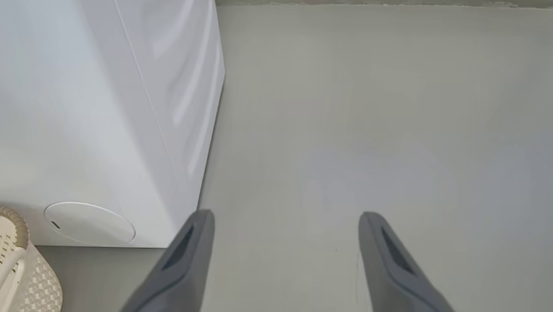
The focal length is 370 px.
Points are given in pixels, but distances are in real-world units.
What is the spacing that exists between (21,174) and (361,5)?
827mm

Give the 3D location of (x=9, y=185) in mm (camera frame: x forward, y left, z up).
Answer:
(378, 280, -31)

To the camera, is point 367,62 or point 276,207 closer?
point 276,207

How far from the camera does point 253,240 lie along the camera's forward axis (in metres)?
0.485

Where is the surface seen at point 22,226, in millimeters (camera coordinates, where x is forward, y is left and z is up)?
(367, 259, -72)

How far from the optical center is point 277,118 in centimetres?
64.9

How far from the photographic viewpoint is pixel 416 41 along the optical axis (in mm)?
795

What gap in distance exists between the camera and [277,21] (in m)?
0.886

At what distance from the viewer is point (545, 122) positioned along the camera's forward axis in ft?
1.984

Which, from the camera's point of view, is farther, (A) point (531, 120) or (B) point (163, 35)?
(A) point (531, 120)

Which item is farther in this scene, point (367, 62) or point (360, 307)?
point (367, 62)

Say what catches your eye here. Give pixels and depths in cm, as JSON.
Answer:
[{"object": "basket", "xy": [36, 296], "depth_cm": 37.0}]

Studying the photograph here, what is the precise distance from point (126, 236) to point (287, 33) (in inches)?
23.08

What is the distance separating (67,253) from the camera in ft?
1.603

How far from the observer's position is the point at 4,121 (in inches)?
12.03

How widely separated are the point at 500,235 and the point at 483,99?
0.951 ft

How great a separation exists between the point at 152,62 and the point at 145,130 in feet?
0.221

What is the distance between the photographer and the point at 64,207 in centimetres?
40.5
